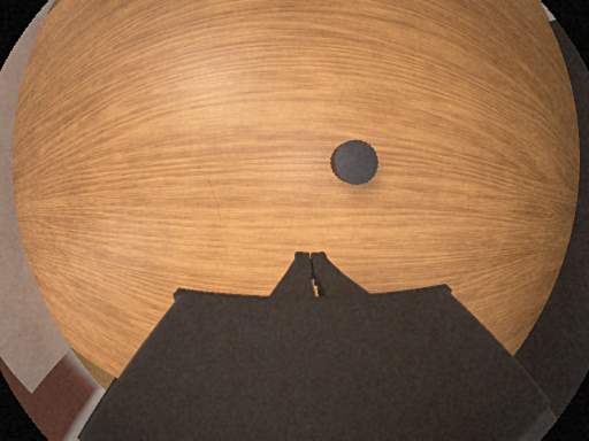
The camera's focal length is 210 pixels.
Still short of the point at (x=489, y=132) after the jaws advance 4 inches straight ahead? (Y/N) N.
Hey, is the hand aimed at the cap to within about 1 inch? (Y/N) N.
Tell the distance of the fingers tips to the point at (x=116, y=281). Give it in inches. About 11 inches.
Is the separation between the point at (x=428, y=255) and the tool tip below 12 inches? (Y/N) Y.
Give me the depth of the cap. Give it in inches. About 6 inches.
